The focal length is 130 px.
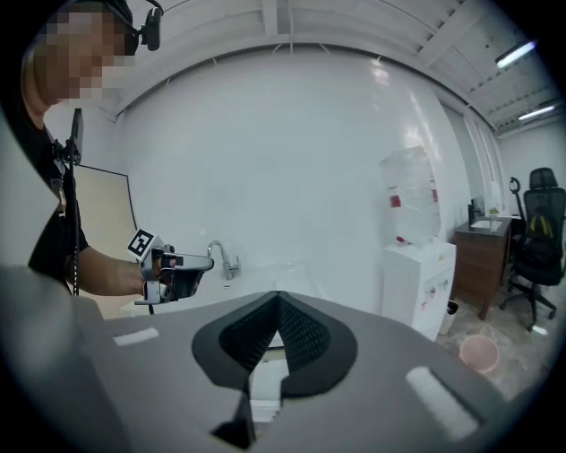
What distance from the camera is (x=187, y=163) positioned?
82.8cm

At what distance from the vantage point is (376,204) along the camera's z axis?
84.8cm

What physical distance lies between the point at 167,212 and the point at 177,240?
0.793ft

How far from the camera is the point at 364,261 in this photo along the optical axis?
87.0cm

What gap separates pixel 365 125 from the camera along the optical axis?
2.680 ft

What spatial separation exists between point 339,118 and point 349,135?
0.150 metres

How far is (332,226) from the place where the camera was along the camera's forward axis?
33.77 inches

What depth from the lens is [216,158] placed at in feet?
2.725

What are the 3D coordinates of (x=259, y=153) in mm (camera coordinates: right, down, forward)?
(-156, -484, 832)

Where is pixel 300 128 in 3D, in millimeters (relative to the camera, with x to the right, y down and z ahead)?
(125, -679, 822)

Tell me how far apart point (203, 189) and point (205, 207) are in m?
0.128

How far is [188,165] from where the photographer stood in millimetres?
829

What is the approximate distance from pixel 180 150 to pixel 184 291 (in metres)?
1.111

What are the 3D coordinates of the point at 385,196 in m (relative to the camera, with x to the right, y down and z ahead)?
(0.740, -0.211, 0.840)

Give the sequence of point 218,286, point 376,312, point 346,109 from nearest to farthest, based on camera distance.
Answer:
1. point 218,286
2. point 346,109
3. point 376,312

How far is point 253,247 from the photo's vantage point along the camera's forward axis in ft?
2.841

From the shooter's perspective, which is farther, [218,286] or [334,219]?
[334,219]

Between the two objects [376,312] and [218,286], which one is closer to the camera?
[218,286]

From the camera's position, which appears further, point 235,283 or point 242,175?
point 242,175

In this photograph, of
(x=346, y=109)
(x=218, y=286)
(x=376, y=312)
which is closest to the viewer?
(x=218, y=286)

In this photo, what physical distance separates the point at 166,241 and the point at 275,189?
0.933 m

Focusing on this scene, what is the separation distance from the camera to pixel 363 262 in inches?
34.27

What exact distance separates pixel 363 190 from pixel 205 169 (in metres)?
1.107
